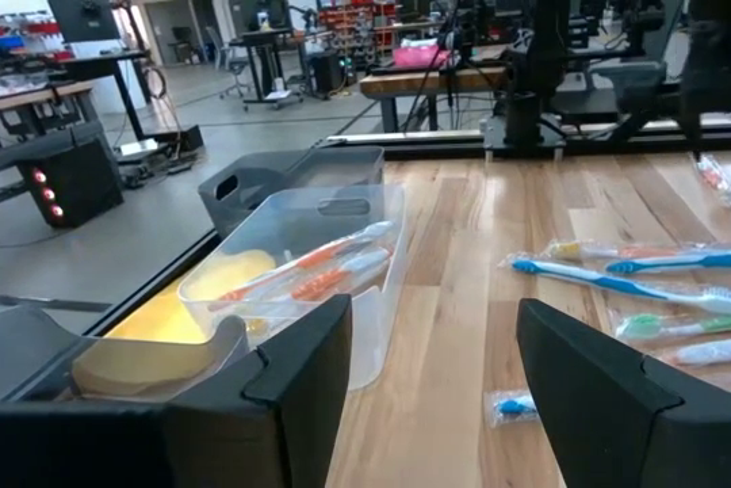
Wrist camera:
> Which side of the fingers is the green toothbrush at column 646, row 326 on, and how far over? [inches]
It comes to 6.7 in to the right.
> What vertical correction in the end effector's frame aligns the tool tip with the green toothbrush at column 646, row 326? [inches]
The gripper should go 4.2 in down.
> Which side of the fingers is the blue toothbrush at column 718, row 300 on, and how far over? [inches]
It comes to 9.0 in to the right.
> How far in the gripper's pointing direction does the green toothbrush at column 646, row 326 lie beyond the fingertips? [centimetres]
Looks like 18.4 cm.
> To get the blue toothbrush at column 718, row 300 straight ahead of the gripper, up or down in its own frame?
You'd move down.
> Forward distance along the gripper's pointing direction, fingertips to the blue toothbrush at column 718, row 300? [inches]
7.8 in forward.
